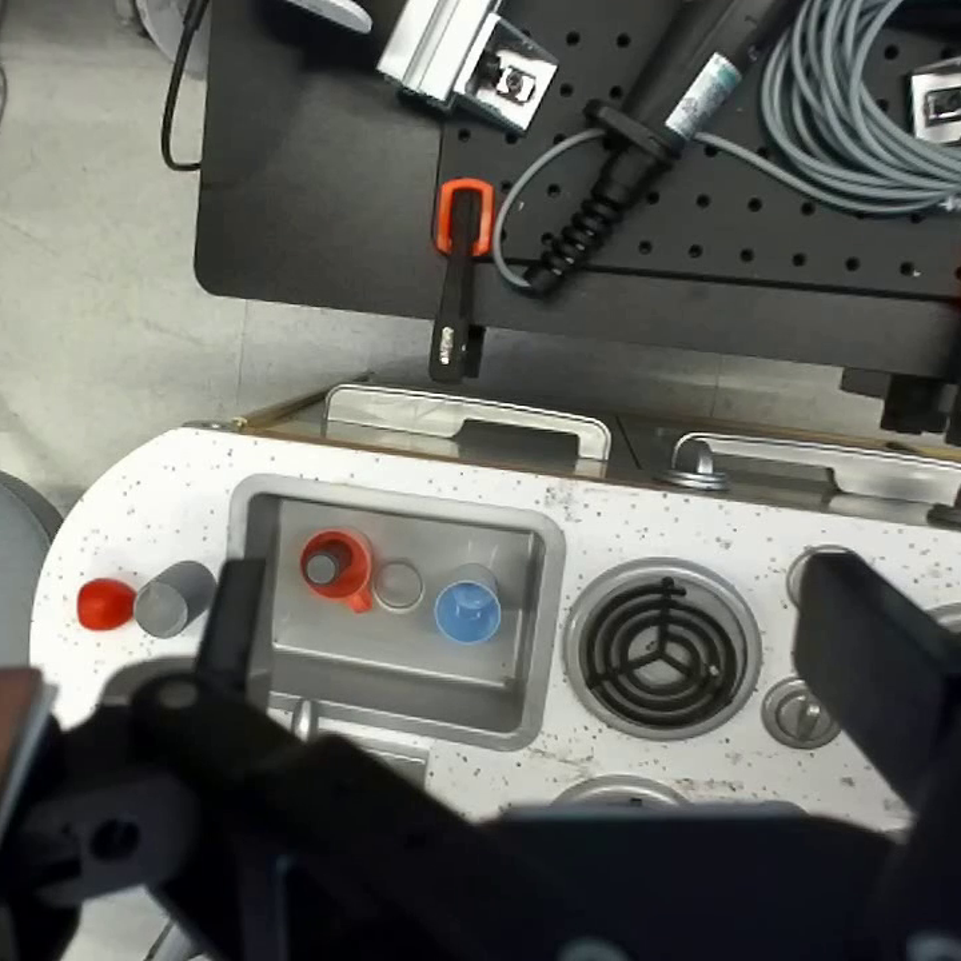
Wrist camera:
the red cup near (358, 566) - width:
6 centimetres
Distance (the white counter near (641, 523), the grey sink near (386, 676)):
25 centimetres
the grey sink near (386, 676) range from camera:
80 centimetres
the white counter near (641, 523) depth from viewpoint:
68 centimetres
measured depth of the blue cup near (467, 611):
71 centimetres
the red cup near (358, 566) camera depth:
75 centimetres
